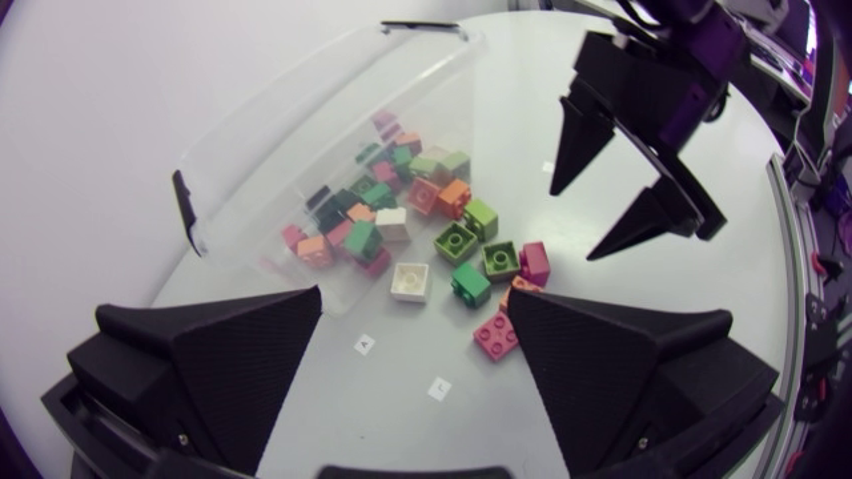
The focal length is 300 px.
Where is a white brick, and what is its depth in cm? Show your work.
Location: (409, 278)
Edges: (409, 301), (411, 263)
Apparent size = √((411 - 409)² + (301 - 263)²) = 38 px
Real size ≈ 3.7 cm
Distance = focal length × real size / apparent size = 300 × 3.7 / 38 = 29.2 cm
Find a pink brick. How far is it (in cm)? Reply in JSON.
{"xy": [497, 337], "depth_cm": 23.0}
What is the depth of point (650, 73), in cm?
11.2
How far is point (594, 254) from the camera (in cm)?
18.6
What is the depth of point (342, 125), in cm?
36.0
